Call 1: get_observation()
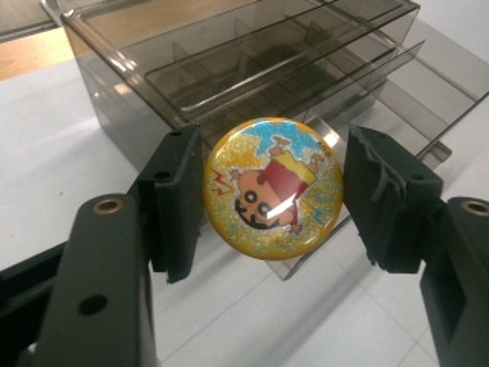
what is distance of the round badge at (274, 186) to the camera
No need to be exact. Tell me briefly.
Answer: About 4 inches.
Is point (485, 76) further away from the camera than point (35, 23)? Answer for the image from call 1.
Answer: No.
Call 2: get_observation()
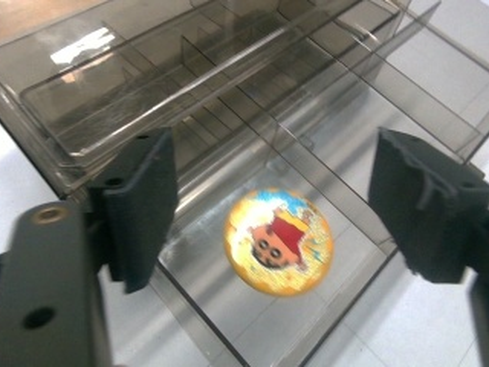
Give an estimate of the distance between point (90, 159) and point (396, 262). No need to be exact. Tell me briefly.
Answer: About 7 inches apart.
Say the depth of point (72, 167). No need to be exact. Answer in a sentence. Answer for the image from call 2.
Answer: I'd say 4 inches.
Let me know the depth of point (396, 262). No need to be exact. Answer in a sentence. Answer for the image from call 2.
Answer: The depth is 8 inches.
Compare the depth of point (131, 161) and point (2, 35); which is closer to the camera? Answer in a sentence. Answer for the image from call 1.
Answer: Point (131, 161) is closest.
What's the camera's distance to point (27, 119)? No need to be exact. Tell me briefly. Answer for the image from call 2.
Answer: About 4 inches.
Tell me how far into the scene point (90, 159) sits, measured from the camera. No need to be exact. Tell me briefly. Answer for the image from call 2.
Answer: Approximately 4 inches.
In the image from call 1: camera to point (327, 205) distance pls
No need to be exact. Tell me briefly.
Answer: Roughly 4 inches from the viewpoint.
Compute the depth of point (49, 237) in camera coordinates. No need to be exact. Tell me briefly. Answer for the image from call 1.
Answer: Close to 9 inches.
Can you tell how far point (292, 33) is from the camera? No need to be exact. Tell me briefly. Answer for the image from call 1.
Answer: 10 inches or so.
